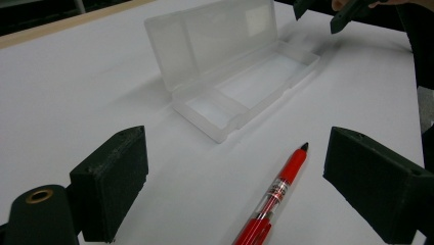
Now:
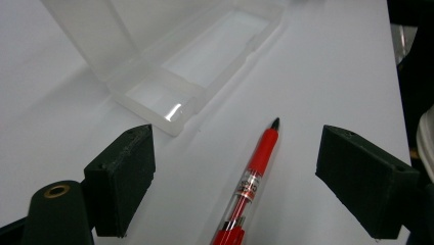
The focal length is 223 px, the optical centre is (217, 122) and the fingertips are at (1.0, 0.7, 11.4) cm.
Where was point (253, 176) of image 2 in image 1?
[283, 183]
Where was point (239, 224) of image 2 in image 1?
[268, 217]
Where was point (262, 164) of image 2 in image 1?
[291, 175]
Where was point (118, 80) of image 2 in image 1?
[180, 91]
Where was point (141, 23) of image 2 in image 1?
[204, 52]
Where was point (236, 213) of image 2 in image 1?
[267, 208]
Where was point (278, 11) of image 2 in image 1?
[314, 59]
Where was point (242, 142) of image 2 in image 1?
[274, 156]
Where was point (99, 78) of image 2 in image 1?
[167, 87]
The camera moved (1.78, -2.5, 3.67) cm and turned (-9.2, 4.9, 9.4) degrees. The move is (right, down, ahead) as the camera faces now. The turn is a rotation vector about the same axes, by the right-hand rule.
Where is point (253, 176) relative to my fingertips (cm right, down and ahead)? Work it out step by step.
In image 1: (283, 183)
Lens distortion: small
Corrected for the turn = (283, 183) rotated by (9.2, -4.9, -9.4) degrees = (267, 136)
Disparity in y = 136 − 176 = -40 px
Pixels from centre = 136 − 122 = 14 px
Depth = (focal length × move down − pixels from centre × move ahead) / disparity = (223 × (-2.5) − 14 × 3.67) / (-40) = (-557.5 − 51.38) / (-40) = -608.88 / (-40) = 15.2 cm
Right of the camera = (x − centre x) × depth / focal length = (253 − 217) × 15.2 / 223 = 2.5 cm
Down from the camera = (y − centre y) × depth / focal length = (176 − 122) × 15.2 / 223 = 3.7 cm
From the fingertips = (right, down, depth) − fingertips = (2.5, 3.7, 15.2) − (1.0, 0.7, 11.4) = (1.5, 3.0, 3.8) cm
Would the fingertips close on that exact spot? no
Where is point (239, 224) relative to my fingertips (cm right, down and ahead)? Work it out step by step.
In image 1: (268, 217)
Lens distortion: small
Corrected for the turn = (268, 217) rotated by (9.2, -4.9, -9.4) degrees = (257, 169)
Disparity in y = 169 − 224 = -55 px
Pixels from centre = 169 − 122 = 47 px
Depth = (focal length × move down − pixels from centre × move ahead) / disparity = (223 × (-2.5) − 47 × 3.67) / (-55) = (-557.5 − 172.49) / (-55) = -729.99 / (-55) = 13.3 cm
Right of the camera = (x − centre x) × depth / focal length = (239 − 217) × 13.3 / 223 = 1.3 cm
Down from the camera = (y − centre y) × depth / focal length = (224 − 122) × 13.3 / 223 = 6.1 cm
From the fingertips = (right, down, depth) − fingertips = (1.3, 6.1, 13.3) − (1.0, 0.7, 11.4) = (0.3, 5.4, 1.9) cm
Would the fingertips close on that exact spot? no
